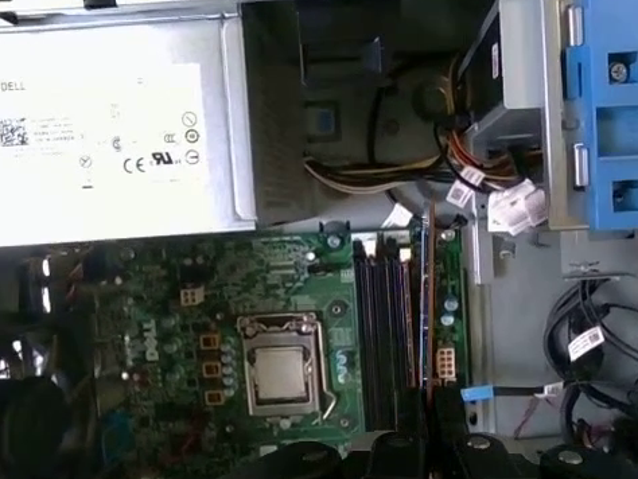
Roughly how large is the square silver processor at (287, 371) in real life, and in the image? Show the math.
True size ≈ 6.6 cm
Opposite edges: (280, 314), (293, 415)
Apparent size = sqrt((293 - 280)^2 + (415 - 314)^2) = 102 px
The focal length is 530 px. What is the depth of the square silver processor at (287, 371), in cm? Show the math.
Depth = focal length * true size / apparent size = 530 * 6.6 / 102 = 34.3 cm
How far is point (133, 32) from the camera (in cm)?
18.8
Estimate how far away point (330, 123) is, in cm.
34.0
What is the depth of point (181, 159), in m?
0.192
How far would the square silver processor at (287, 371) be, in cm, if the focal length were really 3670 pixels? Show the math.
Depth = focal length * true size / apparent size = 3670 * 6.6 / 102 = 237.5 cm
